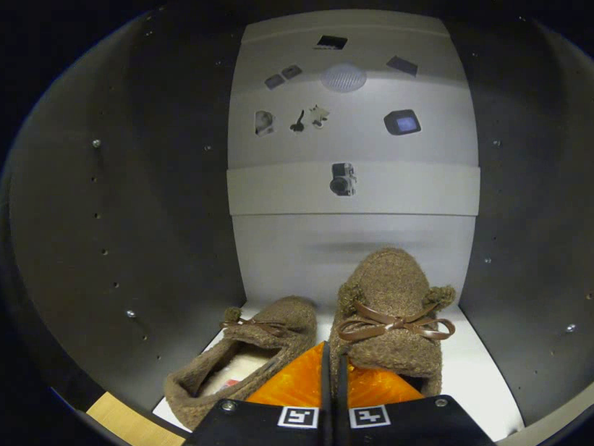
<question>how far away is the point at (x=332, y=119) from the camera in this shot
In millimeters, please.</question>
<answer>279 mm</answer>
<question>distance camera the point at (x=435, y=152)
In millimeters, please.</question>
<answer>252 mm</answer>
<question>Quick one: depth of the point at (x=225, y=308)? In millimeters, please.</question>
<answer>309 mm</answer>
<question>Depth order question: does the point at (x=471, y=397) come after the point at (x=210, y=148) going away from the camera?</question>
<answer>nope</answer>
